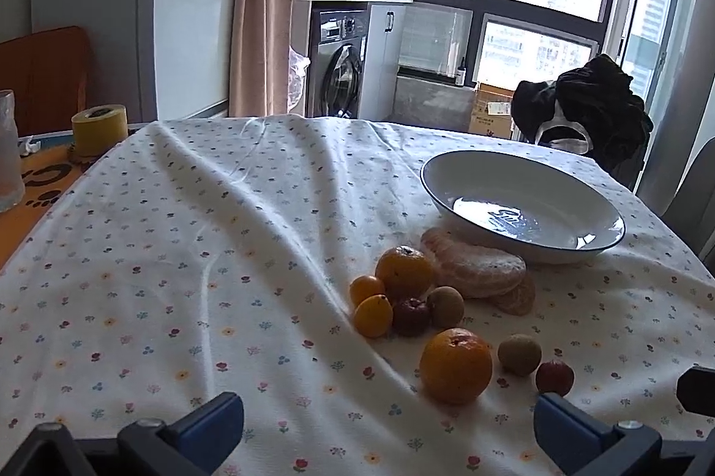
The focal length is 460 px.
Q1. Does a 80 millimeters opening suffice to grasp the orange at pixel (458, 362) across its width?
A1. yes

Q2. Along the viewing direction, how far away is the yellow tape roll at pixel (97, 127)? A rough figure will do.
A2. 474 millimeters

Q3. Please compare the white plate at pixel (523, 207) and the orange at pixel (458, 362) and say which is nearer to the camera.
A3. the orange

